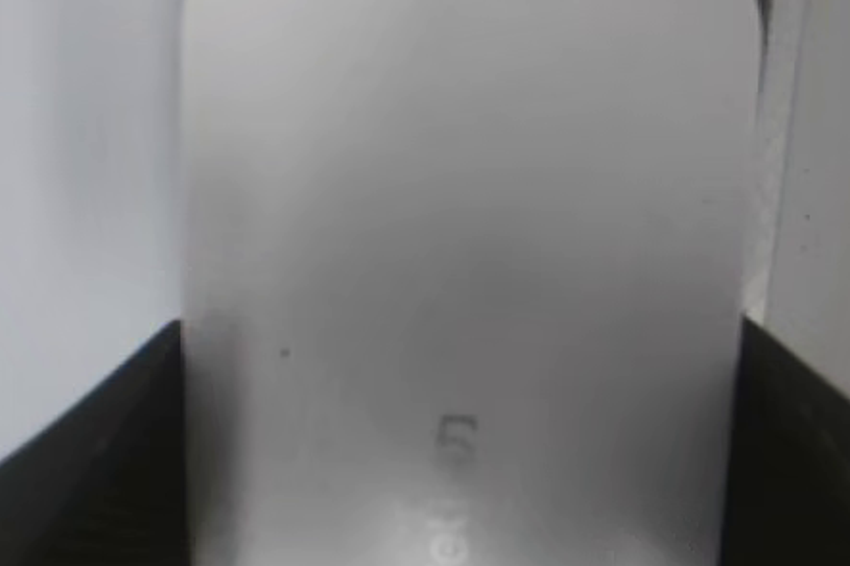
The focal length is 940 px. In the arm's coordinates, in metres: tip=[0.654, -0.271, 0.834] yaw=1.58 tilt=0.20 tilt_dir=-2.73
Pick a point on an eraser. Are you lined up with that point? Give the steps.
Eraser: pixel (467, 235)
Spot straight below the gripper: (452, 377)
Offset right in the picture ~ 0.002 m
Offset up in the picture ~ 0.024 m
Picture right, in the arm's axes = (cos(yaw), sin(yaw)) = (cos(1.58), sin(1.58)) = (-0.009, 1.000)
Picture up, in the arm's axes = (-sin(yaw), cos(yaw)) = (-1.000, -0.009)
Move = offset right * picture right + offset up * picture up = 0.002 * (-0.009, 1.000) + 0.024 * (-1.000, -0.009) = (-0.024, 0.002) m
Goal = tip + move = (0.654, -0.271) + (-0.024, 0.002) = (0.630, -0.269) m
Length of the move = sqrt((-0.024)**2 + 0.002**2) = 0.024 m
Lined up (within 0.02 m)? 0.024 >= 0.02, so no
